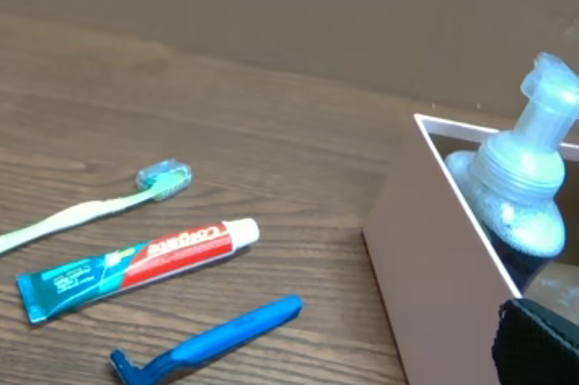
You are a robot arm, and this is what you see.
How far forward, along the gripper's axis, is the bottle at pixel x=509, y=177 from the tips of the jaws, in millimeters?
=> 159
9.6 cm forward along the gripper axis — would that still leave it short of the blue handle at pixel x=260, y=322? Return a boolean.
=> true
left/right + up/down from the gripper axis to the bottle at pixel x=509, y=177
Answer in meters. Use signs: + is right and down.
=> +0.136, +0.066
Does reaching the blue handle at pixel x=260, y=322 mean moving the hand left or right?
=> right
